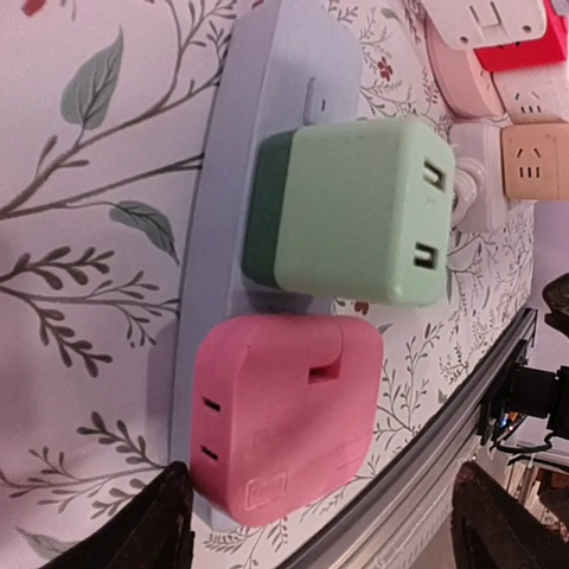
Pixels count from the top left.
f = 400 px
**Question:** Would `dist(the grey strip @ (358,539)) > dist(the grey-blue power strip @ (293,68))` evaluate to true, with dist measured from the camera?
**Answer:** yes

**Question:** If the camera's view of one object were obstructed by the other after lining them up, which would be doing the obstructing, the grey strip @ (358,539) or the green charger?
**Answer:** the green charger

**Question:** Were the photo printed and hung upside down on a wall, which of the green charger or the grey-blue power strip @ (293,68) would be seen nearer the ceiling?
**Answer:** the green charger

